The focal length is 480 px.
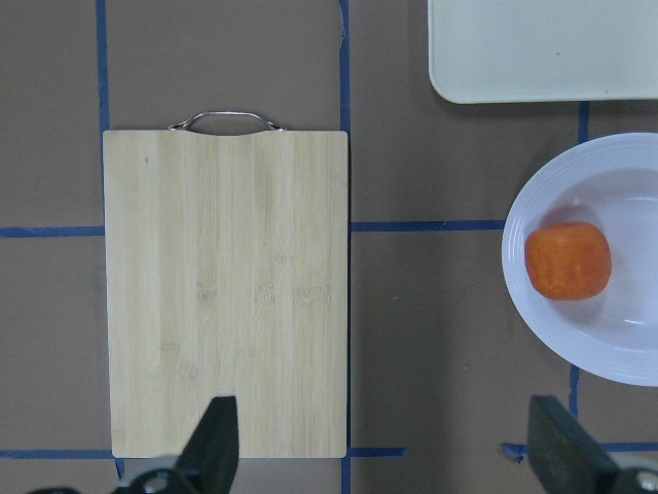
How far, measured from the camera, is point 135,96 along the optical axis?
48.1 centimetres

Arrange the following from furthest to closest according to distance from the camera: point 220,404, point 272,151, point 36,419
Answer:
point 36,419 > point 272,151 > point 220,404

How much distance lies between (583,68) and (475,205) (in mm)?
173

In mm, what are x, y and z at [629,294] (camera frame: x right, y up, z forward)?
(307, -47, 490)

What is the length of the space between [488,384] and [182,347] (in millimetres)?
322

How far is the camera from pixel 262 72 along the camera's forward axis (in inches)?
18.86

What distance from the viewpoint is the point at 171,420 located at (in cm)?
49.4

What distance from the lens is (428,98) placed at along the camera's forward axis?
48.1 cm

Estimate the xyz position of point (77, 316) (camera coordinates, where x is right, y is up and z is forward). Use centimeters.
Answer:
(-26.6, -7.1, 49.9)

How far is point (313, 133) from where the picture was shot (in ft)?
1.549

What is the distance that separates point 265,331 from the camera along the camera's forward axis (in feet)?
1.599

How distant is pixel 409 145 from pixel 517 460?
35.3 centimetres

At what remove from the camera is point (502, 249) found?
1.569 feet

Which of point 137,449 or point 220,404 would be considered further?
point 137,449

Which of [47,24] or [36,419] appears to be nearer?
[47,24]

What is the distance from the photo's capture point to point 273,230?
0.479 metres

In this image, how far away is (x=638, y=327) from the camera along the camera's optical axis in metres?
0.492

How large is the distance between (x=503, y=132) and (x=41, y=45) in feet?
1.556

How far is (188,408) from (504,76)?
18.32 inches

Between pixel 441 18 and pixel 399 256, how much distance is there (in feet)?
0.790

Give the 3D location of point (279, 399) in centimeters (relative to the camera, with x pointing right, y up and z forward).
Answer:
(-5.4, -15.6, 49.4)

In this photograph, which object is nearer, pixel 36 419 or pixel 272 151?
pixel 272 151

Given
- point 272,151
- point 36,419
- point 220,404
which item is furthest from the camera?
point 36,419
